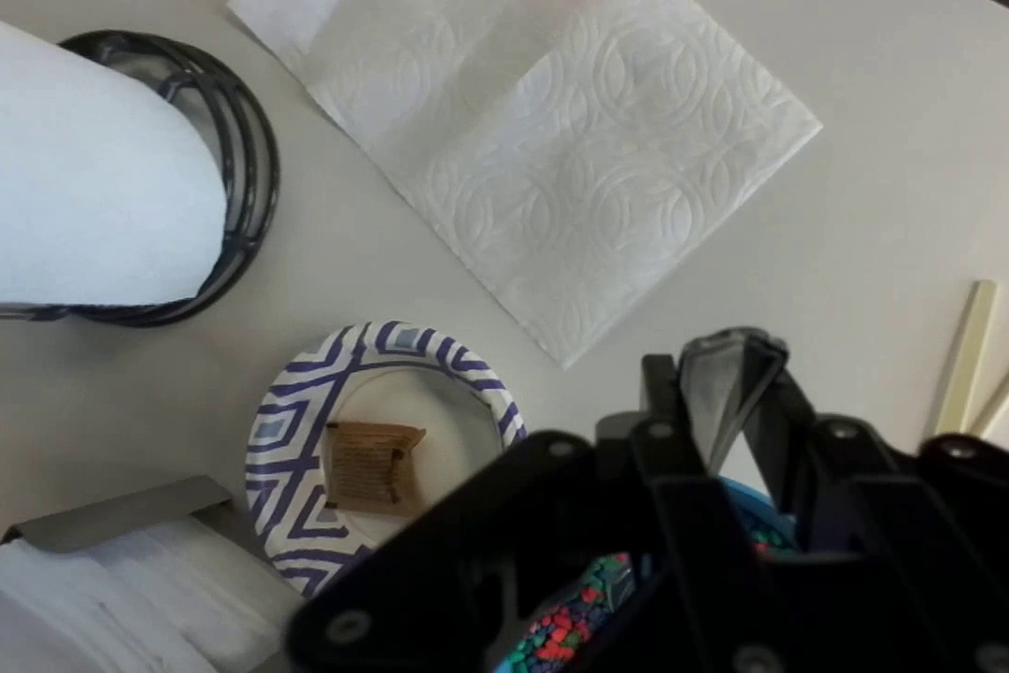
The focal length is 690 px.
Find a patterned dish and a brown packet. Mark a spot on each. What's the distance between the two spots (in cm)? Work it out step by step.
Patterned dish: pixel (386, 372), depth ≈ 36.3 cm
Brown packet: pixel (369, 456), depth ≈ 35.9 cm
Gap across the image ≈ 4.4 cm
Depth gap = 36.3 − 35.9 = 0.4 cm
Total distance = √(gap across the image² + depth gap²) = √(4.4² + 0.4²) = 4.4 cm
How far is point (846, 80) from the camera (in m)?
0.34
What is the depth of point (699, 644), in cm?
7.1
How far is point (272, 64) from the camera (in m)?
0.39
